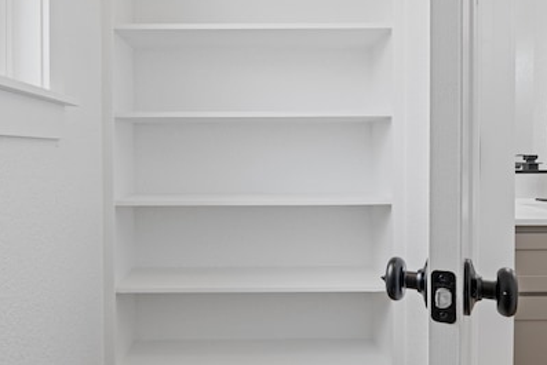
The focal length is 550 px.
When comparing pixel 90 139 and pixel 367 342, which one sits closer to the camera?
pixel 90 139

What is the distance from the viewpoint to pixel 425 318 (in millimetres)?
1810

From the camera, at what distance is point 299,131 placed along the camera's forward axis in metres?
2.37

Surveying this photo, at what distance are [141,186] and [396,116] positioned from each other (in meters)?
1.10

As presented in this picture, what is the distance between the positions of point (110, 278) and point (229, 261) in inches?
24.0

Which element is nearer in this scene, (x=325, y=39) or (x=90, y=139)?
(x=90, y=139)

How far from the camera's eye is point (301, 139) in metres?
2.38

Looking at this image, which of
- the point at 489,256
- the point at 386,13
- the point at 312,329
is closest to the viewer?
the point at 489,256

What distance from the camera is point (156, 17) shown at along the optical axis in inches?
89.4

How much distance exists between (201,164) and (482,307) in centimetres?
129

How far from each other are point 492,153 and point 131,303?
1616 millimetres

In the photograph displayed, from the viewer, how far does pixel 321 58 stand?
2.35m

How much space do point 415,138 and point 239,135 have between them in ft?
2.64

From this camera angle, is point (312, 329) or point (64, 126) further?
point (312, 329)

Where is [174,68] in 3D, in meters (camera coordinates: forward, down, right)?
(2.31, -0.49, -0.43)

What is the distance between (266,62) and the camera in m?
2.34

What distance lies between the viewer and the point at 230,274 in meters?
2.25

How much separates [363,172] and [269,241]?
505mm

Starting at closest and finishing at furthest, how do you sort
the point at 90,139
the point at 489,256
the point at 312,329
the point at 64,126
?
the point at 489,256
the point at 64,126
the point at 90,139
the point at 312,329

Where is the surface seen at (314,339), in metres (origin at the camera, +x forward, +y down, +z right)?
(2.43, 0.67, 0.17)

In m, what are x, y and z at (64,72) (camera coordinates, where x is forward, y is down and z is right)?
(1.47, -0.30, -0.58)

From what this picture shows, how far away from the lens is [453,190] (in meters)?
0.75

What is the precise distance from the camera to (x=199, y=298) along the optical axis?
2393mm
